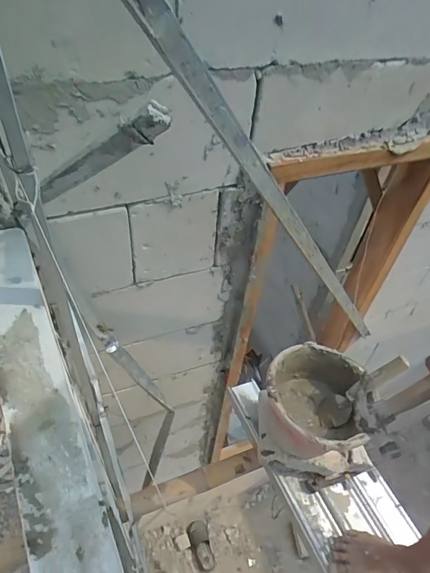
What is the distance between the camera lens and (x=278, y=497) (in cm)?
238.8

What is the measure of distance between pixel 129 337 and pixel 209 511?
78.48 inches

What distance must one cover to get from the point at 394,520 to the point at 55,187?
100.0cm

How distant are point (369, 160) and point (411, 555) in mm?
818

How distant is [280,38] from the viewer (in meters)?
0.700

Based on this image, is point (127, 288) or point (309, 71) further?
point (127, 288)

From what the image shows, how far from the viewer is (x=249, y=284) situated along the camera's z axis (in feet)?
3.474

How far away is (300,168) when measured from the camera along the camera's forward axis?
869 millimetres

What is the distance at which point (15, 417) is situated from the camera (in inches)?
17.78

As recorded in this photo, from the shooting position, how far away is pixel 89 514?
0.387 meters

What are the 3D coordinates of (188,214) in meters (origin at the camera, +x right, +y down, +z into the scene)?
(-0.054, -0.134, 0.855)

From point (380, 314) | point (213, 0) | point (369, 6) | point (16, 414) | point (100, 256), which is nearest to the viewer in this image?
point (16, 414)

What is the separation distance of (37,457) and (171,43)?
17.76 inches

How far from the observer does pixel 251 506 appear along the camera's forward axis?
2580mm

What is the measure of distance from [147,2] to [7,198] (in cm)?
36.4

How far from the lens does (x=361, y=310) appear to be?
4.614 feet

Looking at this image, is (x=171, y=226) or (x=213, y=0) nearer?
(x=213, y=0)

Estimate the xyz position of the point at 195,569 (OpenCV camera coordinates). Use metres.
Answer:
(-0.118, 1.659, 2.294)

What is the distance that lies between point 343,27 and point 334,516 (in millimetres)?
965

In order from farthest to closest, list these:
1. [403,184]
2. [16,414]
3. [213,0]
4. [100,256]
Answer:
[403,184] → [100,256] → [213,0] → [16,414]

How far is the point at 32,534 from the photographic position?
369 mm

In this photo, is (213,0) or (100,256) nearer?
(213,0)

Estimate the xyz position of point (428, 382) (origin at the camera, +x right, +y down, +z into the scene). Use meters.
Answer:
(0.300, 0.138, 0.586)
